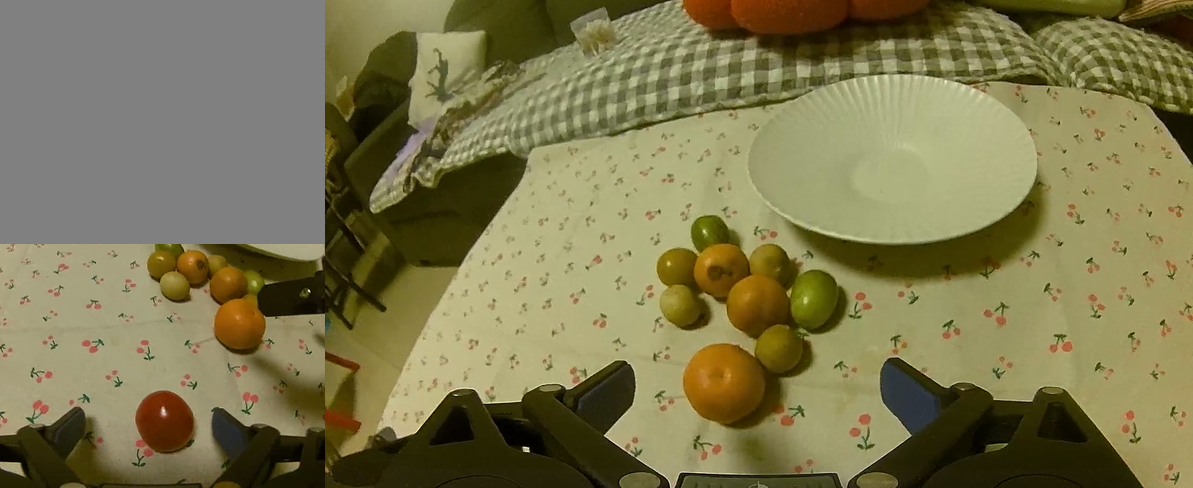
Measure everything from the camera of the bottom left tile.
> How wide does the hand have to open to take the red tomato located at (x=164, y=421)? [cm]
3.1 centimetres wide.
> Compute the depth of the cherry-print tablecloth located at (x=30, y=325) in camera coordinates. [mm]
Around 202 millimetres.
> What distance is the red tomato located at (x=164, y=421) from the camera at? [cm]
Roughly 13.1 centimetres.
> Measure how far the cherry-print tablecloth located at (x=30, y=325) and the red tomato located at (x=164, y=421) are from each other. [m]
Best guess: 0.140 metres.
